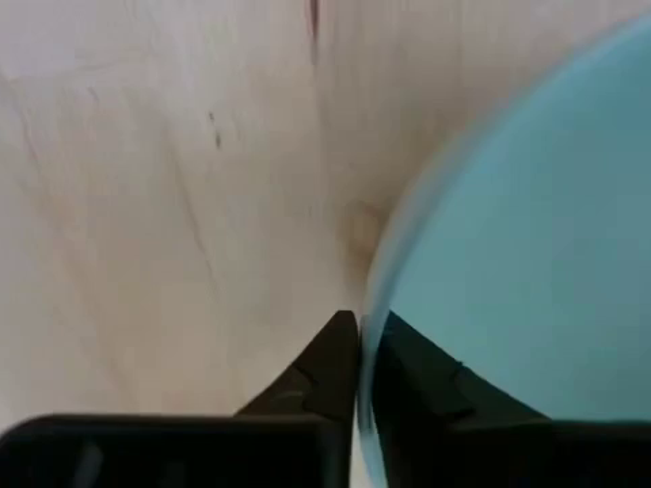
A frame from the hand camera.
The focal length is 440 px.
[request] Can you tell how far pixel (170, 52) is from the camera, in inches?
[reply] 5.1 inches.
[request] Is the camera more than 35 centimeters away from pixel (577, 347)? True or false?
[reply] False.
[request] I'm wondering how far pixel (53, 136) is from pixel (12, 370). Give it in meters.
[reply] 0.093 meters.
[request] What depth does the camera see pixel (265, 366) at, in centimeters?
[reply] 17.0 centimeters.
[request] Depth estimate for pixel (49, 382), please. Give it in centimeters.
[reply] 16.6 centimeters.
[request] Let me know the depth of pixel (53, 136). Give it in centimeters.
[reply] 13.5 centimeters.
